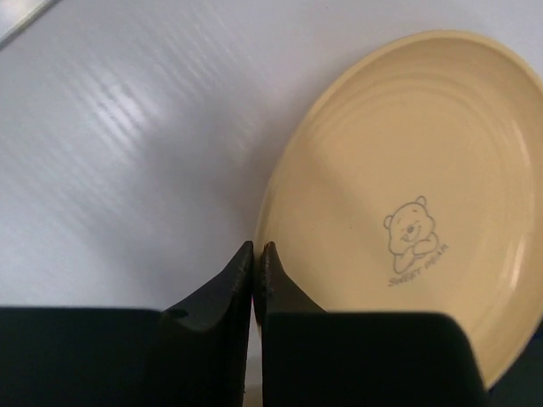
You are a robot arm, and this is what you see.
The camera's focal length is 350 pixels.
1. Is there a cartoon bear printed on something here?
Yes, there is.
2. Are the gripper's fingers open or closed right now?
The gripper looks closed, with its fingertips together at the plate's rim.
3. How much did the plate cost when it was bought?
I can't tell the plate's price from a photo.
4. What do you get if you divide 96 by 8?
It's 12.
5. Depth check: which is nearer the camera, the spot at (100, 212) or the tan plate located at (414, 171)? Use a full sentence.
When the spot at (100, 212) and the tan plate located at (414, 171) are compared by distance to the camera, the closer is the spot at (100, 212).
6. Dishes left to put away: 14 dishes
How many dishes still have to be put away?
There are 14 dishes left to put away.
